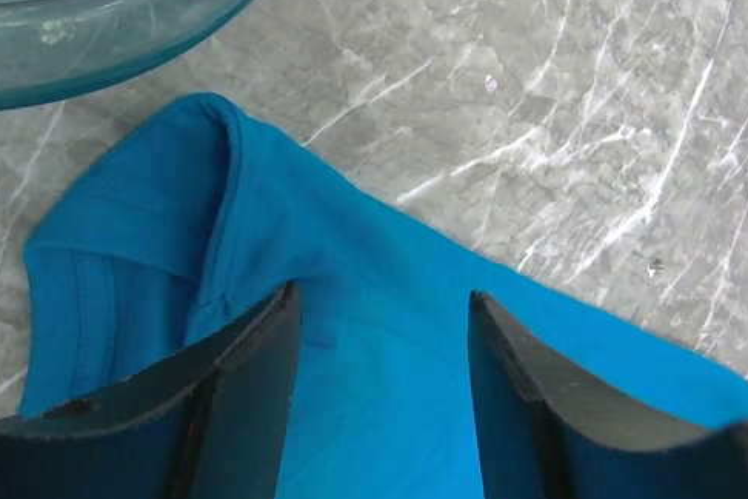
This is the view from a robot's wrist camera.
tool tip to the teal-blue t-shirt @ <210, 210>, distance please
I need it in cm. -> 7.7 centimetres.
